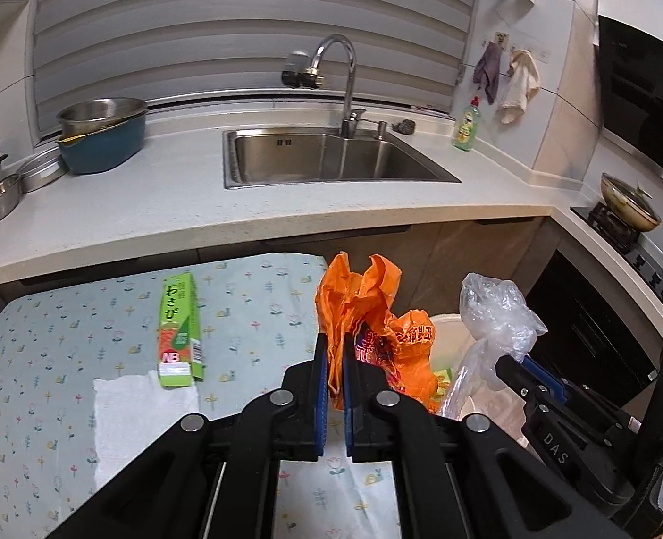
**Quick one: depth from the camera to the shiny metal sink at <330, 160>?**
Its depth is about 91.6 centimeters.

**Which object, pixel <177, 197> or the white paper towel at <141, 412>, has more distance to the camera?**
My answer is pixel <177, 197>.

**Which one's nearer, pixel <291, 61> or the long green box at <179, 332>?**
Going with the long green box at <179, 332>.

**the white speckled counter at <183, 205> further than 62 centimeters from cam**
No.

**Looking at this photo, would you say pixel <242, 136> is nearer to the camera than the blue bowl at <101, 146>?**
No.

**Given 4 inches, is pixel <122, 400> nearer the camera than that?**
No.

